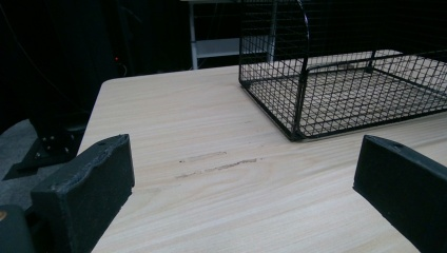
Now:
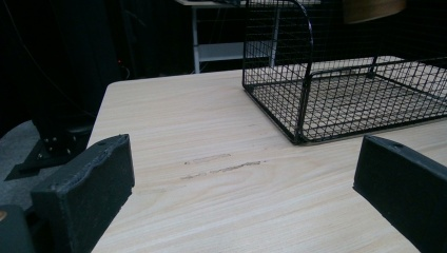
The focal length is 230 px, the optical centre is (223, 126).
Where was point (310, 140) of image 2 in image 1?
[307, 137]
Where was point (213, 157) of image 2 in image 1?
[209, 155]
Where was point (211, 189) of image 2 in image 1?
[206, 188]
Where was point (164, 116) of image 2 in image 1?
[160, 114]
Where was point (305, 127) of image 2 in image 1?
[302, 123]
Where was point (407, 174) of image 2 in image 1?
on the gripper
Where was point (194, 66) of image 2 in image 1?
[192, 63]
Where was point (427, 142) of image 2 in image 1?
[426, 137]
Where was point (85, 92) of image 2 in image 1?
[82, 90]
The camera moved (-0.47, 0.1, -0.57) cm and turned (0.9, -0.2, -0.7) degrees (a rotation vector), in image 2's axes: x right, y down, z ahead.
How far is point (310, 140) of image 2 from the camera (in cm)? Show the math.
Match in image 1: (307, 137)
Lens distortion: small
With the camera's turn undone = (307, 137) rotated by (-0.9, 0.2, 0.7) degrees = (308, 142)
Disparity in x = 308 - 310 = -2 px, too small to triangulate
Depth: about 29.8 cm
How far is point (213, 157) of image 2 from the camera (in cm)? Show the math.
Match in image 1: (209, 155)
Lens distortion: small
With the camera's turn undone = (209, 155) rotated by (-0.9, 0.2, 0.7) degrees = (209, 159)
Disparity in x = 209 - 213 = -4 px, too small to triangulate
Depth: about 28.1 cm
